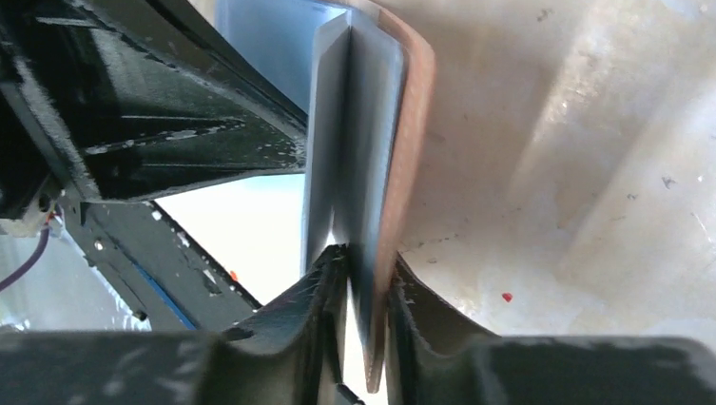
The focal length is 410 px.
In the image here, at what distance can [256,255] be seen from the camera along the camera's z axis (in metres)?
0.226

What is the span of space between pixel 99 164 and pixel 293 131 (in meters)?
0.063

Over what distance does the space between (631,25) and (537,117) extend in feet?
0.104

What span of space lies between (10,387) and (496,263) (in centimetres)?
13.0

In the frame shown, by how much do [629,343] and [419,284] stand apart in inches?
2.84

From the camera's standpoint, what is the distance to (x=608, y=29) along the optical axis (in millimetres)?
102

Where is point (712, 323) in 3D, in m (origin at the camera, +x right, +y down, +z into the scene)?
(0.094, 0.032, 0.104)

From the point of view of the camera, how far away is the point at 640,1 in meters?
0.096

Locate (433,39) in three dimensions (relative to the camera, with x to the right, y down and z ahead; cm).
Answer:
(2.5, -5.3, 13.2)

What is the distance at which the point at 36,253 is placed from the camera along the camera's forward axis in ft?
1.340

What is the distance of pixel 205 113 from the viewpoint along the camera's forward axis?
0.442 ft

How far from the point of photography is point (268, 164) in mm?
155

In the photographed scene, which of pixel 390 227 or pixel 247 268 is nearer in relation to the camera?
pixel 390 227

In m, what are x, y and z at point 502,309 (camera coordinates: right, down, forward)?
(0.050, 0.037, 0.142)

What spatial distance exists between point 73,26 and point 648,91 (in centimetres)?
14.9

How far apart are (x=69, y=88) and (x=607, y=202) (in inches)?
6.05

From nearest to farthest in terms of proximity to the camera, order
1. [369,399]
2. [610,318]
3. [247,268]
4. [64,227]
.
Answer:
[610,318] < [369,399] < [247,268] < [64,227]

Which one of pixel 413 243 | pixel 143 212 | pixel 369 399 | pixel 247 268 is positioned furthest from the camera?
pixel 143 212

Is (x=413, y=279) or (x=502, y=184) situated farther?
(x=502, y=184)

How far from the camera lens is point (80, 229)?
37.1 cm

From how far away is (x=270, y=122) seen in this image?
0.140 metres

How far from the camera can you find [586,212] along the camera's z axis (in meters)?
0.117

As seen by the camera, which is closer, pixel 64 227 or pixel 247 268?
pixel 247 268
